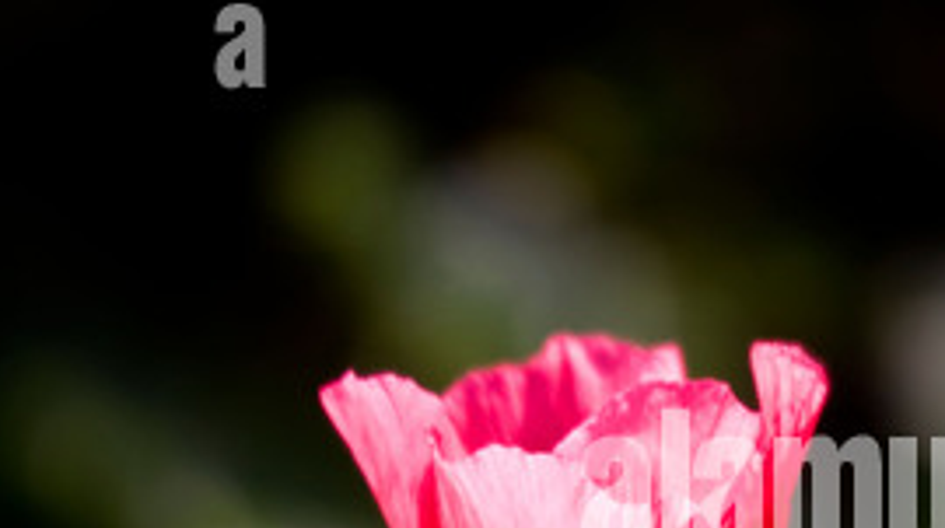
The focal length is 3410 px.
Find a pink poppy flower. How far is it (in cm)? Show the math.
Pixel: (589, 498)
Endpoints: (369, 484), (789, 505)
Span in pixels = sqrt((789 - 369)**2 + (505 - 484)**2) = 421 px
Physical span ~ 7.7 cm
Distance from the camera = focal length * physical span / span in pixels = 3410 * 7.7 / 421 = 62.4 cm
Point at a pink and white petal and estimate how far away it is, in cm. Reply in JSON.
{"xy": [400, 477], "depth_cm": 62.6}
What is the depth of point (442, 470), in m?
0.619
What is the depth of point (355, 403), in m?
0.623
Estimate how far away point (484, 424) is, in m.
0.669
